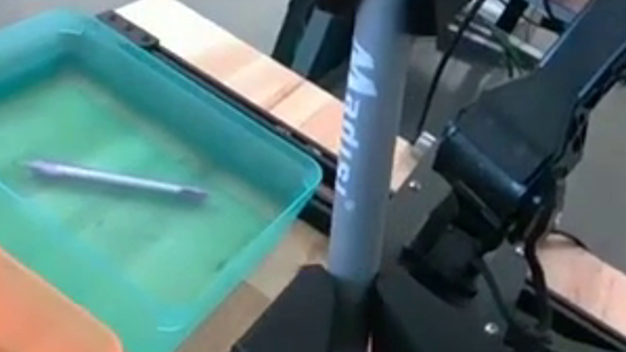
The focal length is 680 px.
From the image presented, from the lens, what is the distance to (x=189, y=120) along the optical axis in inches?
22.42

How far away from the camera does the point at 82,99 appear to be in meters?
0.572

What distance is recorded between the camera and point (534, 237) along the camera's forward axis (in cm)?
48.8

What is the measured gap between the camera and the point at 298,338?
7.8 cm

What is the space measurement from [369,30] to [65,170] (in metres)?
0.450

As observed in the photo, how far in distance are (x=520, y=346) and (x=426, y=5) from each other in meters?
0.466

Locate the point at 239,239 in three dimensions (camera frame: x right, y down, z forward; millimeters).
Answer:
(-56, 49, 517)

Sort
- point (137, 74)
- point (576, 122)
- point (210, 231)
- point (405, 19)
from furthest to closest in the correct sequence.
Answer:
1. point (137, 74)
2. point (210, 231)
3. point (576, 122)
4. point (405, 19)

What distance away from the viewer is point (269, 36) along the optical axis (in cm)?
249.8

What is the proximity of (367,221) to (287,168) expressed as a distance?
0.441 meters

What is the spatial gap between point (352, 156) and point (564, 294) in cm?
55.3

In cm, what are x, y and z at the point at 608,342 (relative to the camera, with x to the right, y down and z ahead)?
(23.7, 13.4, 54.7)

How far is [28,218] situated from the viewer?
15.09 inches

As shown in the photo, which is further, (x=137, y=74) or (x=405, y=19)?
(x=137, y=74)

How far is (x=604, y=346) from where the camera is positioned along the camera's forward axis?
54.9 cm

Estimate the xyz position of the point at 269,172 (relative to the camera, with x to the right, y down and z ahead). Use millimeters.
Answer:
(-36, -3, 551)

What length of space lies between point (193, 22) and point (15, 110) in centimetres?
25.4

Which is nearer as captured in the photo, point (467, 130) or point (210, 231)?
point (467, 130)

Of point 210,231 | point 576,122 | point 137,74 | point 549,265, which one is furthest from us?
point 549,265

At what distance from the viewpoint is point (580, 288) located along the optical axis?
2.010ft

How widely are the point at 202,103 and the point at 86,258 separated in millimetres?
208

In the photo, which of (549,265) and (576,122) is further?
(549,265)

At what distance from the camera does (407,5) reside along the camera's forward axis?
0.093m
